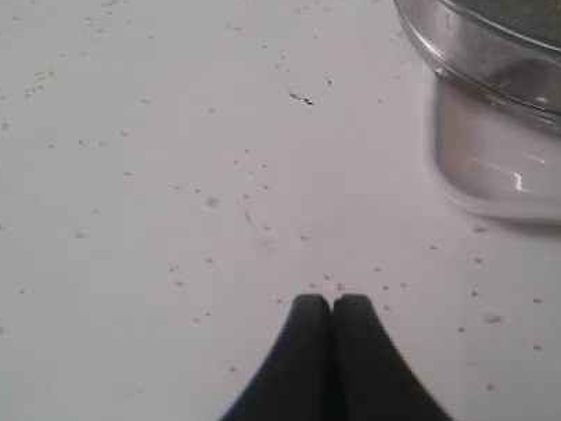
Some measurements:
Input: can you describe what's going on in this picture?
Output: a camera looks down at a whitish surface scattered with small brownish specks and a few dark marks. the dark tips of a gripper poke in from the bottom, and at the top right there's part of a shiny round metal item above a pale, see-through-looking container.
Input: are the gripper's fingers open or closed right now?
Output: they look closed, or very nearly, with the two tips side by side.
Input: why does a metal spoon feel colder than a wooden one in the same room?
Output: metal conducts heat away from your hand faster than wood does, so it feels colder even at the same temperature.
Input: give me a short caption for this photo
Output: a dark gripper over a pale, speckled surface with a round metal item in the corner.
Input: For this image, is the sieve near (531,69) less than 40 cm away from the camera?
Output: yes
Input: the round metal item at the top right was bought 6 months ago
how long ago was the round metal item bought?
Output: it was bought 6 months ago.
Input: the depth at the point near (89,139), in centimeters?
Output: Maybe 32 cm.
